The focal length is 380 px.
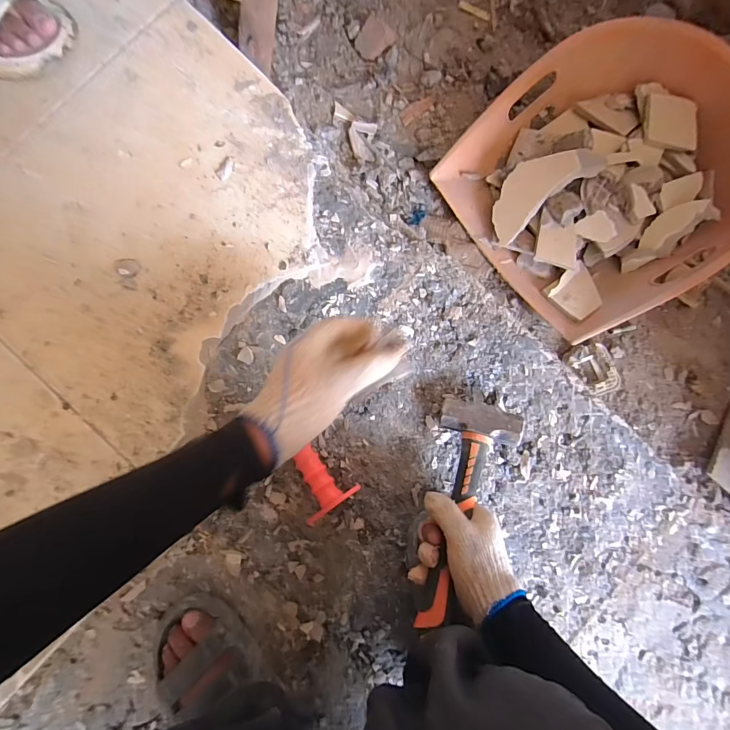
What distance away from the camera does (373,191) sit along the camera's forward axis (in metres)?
0.64

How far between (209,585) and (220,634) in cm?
6.0

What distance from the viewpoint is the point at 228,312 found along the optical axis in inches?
20.61

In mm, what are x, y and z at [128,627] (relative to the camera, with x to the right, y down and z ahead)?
(-313, 348, 507)

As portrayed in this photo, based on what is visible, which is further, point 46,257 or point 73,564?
point 46,257

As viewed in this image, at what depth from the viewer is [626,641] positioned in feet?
1.75

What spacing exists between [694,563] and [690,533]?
4.3 centimetres

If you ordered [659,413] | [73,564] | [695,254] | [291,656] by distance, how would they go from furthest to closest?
[659,413] > [695,254] > [291,656] > [73,564]

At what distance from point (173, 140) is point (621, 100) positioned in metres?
0.70

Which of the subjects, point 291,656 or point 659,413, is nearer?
point 291,656

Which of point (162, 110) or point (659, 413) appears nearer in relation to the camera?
point (162, 110)

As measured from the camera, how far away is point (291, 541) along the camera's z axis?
0.52 metres

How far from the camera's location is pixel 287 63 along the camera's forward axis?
67.1cm

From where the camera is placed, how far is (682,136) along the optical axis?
1.949 ft

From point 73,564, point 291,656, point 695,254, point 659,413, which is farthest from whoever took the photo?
point 659,413

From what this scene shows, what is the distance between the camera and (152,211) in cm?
52.7

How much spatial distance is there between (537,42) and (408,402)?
2.363 ft

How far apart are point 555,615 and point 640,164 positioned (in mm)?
673

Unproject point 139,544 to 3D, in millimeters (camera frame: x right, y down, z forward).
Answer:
(-165, 131, 280)

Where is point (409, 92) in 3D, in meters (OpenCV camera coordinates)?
(0.079, -0.484, 0.680)

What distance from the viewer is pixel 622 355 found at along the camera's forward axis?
639 mm

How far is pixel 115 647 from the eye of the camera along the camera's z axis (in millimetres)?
503

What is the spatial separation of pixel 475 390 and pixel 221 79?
1.862 feet
